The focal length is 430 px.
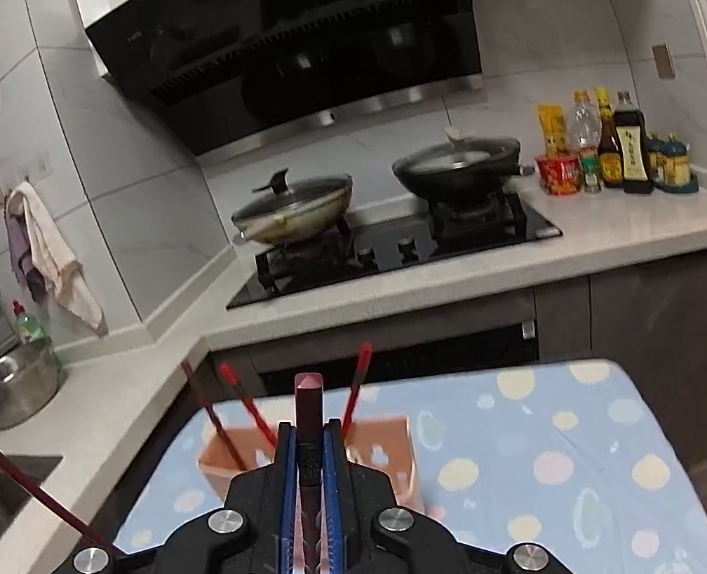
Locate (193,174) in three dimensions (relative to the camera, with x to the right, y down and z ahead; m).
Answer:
(-0.494, -0.362, 1.275)

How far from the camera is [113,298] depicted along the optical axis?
87.8 cm

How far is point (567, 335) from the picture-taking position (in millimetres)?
810

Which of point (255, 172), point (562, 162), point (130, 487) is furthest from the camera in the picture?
point (255, 172)

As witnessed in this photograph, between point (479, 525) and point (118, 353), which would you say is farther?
point (118, 353)

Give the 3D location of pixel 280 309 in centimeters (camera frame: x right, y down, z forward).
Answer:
(-15.0, 4.6, 88.5)

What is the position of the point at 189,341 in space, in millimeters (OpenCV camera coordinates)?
(-341, 111, 858)

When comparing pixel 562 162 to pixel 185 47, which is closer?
pixel 185 47

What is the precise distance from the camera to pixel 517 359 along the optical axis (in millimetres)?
844

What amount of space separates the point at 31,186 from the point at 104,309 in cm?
34.9

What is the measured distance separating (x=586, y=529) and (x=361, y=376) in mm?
267

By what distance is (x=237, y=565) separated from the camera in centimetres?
6.4

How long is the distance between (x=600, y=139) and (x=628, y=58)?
376 millimetres

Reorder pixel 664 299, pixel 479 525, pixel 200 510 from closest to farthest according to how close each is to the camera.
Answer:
pixel 479 525
pixel 200 510
pixel 664 299

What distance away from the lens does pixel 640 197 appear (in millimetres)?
930

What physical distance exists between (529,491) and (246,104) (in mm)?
1143

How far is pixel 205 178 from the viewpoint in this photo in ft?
4.420

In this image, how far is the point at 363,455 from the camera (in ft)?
1.203

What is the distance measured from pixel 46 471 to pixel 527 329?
0.906 m

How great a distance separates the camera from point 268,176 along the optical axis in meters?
1.336

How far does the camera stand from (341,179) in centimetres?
105.9

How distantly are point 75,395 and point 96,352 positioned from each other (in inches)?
7.21
